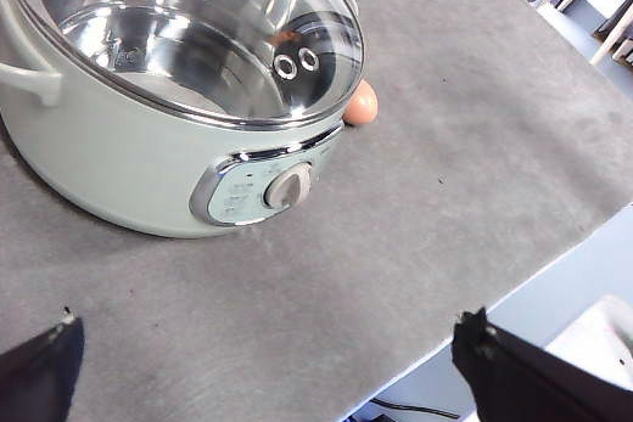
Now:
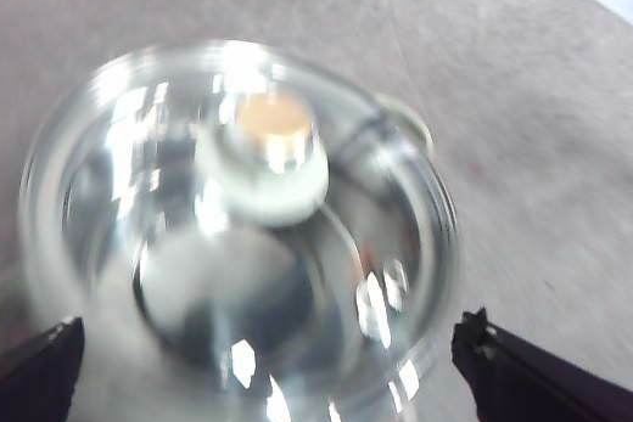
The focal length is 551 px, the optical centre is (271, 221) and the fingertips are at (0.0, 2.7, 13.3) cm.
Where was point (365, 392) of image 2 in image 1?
[270, 119]
